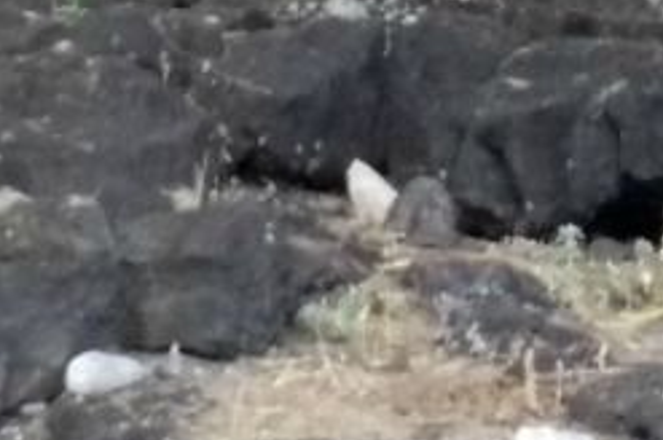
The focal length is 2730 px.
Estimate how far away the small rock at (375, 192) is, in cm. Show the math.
Endpoints: (364, 162), (364, 225)
Actual size ≈ 17.5 cm
Size in pixels = 225 − 162 = 63 px
Distance = focal length × actual size ÷ size in pixels = 2730 × 17.5 ÷ 63 = 758.3 cm
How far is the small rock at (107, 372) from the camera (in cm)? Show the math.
Endpoints: (62, 381), (152, 363)
Actual size ≈ 20.9 cm
Size in pixels = √((152 − 62)² + (381 − 363)²) = 92 px
Distance = focal length × actual size ÷ size in pixels = 2730 × 20.9 ÷ 92 = 620.2 cm
